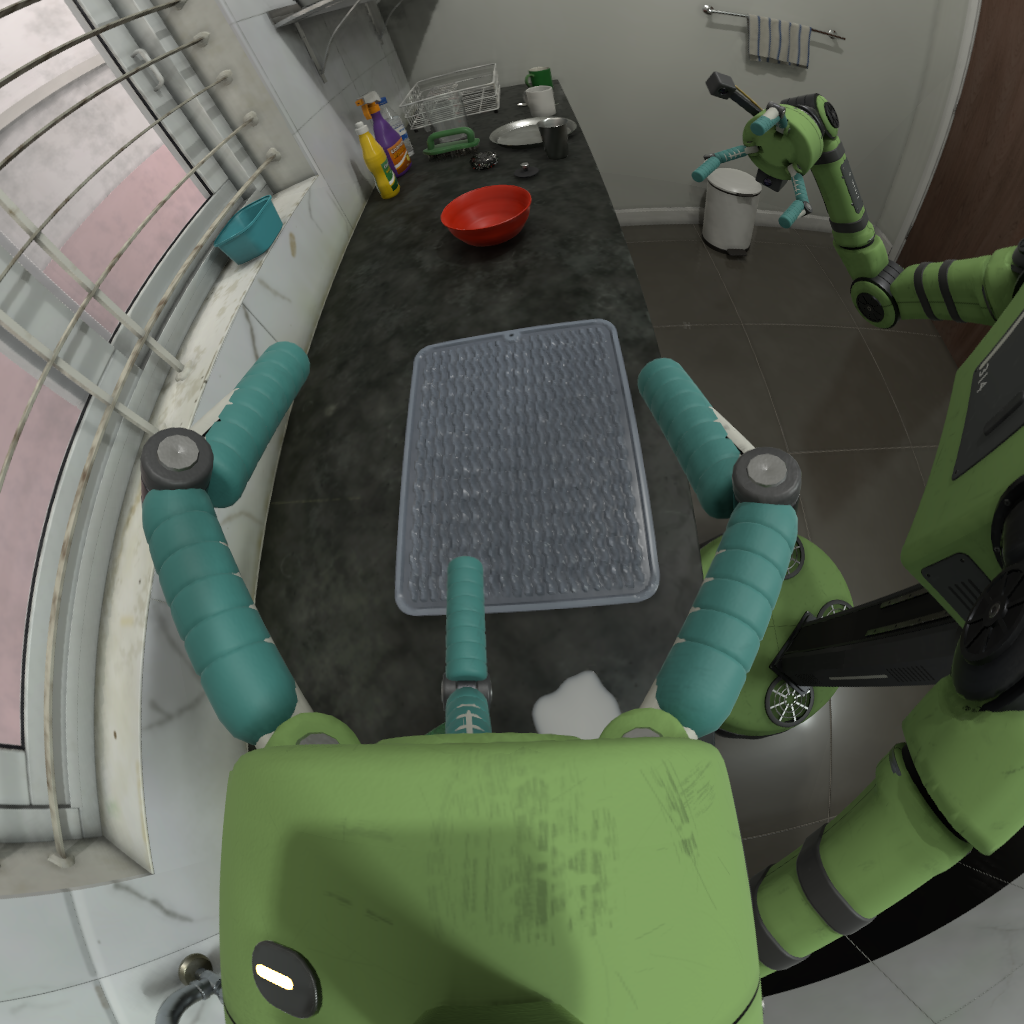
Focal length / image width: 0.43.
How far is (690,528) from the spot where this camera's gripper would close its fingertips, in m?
0.393

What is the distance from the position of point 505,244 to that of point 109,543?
2.603 feet

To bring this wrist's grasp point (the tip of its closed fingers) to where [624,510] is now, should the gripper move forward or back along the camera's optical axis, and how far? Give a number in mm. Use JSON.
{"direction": "forward", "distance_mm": 351}

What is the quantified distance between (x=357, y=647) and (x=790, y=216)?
664 mm

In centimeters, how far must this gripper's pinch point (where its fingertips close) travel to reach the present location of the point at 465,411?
45.6

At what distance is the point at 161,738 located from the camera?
1.090ft

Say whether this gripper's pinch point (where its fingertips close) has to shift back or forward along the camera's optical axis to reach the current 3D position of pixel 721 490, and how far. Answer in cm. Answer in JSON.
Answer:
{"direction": "back", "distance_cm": 5.0}

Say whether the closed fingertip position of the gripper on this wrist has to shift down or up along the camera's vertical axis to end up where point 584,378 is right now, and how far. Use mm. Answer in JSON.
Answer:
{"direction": "up", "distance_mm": 156}

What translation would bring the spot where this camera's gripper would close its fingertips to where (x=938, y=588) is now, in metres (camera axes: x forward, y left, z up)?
(0.091, -0.340, -0.078)

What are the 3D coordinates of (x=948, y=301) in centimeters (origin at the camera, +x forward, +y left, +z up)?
(29.5, -53.0, 25.6)

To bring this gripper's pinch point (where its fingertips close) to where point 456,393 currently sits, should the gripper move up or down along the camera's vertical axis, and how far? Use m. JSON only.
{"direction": "up", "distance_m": 0.143}

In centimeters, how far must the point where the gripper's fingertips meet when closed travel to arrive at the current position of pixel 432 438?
45.4

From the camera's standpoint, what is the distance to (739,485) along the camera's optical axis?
0.239 ft

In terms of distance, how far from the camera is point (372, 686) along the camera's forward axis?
46.5cm

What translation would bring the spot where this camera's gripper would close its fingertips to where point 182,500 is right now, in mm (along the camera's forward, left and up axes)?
(-72, 41, -17)

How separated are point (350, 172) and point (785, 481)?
1.196m

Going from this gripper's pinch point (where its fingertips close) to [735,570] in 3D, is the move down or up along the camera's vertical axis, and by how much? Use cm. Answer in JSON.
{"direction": "down", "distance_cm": 2.9}

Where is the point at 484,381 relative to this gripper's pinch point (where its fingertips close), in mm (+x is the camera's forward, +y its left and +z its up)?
(453, 25, 159)

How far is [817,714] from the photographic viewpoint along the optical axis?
0.979 m

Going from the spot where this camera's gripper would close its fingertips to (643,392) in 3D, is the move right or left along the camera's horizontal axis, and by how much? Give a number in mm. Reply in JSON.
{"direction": "right", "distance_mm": 47}
